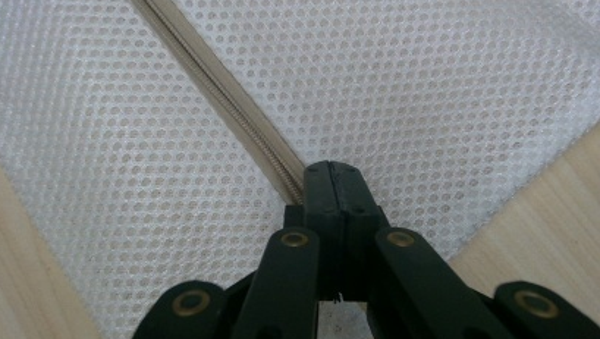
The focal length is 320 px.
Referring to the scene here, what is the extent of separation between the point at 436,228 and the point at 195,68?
10.6 cm

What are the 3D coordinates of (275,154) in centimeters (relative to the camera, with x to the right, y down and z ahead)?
(-0.9, -0.5, 11.6)

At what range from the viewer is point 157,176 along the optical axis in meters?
0.115

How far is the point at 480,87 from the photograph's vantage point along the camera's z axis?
4.56 inches

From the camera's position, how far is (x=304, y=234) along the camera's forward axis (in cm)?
7.2

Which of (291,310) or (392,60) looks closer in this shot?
(291,310)

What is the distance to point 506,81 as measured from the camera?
4.54 inches

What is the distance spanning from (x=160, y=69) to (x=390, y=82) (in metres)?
0.087

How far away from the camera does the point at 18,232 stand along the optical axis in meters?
0.117

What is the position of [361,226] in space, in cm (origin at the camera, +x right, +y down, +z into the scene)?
(1.4, 1.3, 7.4)

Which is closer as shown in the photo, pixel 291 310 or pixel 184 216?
pixel 291 310

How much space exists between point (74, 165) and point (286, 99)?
8.2cm

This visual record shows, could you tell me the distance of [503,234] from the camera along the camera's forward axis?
4.39 inches

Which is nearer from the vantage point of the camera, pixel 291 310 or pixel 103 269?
pixel 291 310

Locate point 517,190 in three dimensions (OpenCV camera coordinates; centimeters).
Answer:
(7.8, 0.7, 11.3)

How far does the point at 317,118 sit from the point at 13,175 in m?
0.116

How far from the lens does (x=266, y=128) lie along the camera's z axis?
11.7 centimetres

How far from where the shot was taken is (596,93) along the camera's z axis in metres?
0.115

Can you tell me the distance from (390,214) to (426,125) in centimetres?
4.0

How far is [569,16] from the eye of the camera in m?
0.119

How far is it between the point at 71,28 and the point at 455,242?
0.545ft
